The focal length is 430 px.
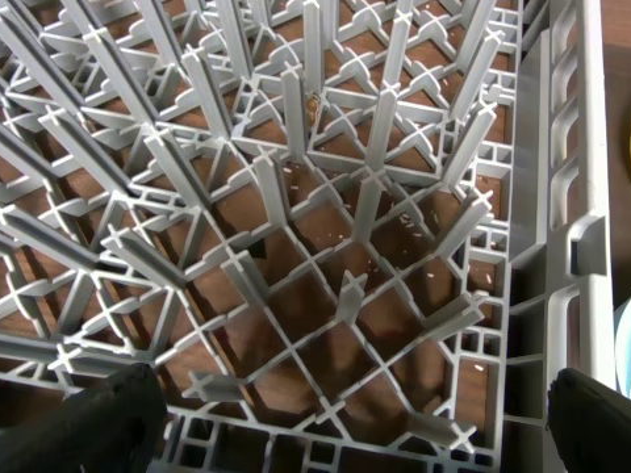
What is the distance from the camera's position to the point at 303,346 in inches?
10.10

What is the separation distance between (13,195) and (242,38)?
0.593ft

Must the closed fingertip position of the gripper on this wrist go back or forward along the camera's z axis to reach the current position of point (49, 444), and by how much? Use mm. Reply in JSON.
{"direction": "back", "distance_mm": 27}

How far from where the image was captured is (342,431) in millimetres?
233

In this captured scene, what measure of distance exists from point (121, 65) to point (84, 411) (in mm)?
231

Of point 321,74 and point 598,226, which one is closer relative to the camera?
point 598,226

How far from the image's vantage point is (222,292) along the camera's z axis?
275mm

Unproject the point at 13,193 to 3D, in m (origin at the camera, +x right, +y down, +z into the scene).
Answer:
(-0.195, -0.028, 0.295)

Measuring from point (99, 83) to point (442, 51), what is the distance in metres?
0.260

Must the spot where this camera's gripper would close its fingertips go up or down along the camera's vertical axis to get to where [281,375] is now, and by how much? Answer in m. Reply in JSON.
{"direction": "down", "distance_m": 0.049}

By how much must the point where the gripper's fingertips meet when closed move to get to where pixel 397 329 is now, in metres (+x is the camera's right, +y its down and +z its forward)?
(0.044, 0.024, 0.169)

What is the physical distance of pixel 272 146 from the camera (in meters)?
0.300

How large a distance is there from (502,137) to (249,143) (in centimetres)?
18.5

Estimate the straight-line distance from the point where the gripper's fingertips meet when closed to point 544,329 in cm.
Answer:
15.7

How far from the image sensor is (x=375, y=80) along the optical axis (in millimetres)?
319

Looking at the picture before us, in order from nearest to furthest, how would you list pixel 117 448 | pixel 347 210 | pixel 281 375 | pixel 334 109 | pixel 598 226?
1. pixel 117 448
2. pixel 598 226
3. pixel 281 375
4. pixel 347 210
5. pixel 334 109

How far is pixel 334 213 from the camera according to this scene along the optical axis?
0.289 m

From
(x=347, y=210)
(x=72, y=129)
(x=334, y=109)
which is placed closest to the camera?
(x=72, y=129)

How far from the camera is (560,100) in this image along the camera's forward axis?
0.248 m

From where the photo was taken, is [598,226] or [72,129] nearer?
[598,226]

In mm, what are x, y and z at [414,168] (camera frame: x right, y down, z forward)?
(71, -48, 298)

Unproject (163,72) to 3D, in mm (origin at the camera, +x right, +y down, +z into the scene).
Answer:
(-111, -120, 324)

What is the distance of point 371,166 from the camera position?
28.3 centimetres

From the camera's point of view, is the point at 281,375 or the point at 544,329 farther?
the point at 281,375

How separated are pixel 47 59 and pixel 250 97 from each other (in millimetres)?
121

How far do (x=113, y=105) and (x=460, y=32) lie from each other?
0.898 ft

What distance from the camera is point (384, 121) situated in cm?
23.6
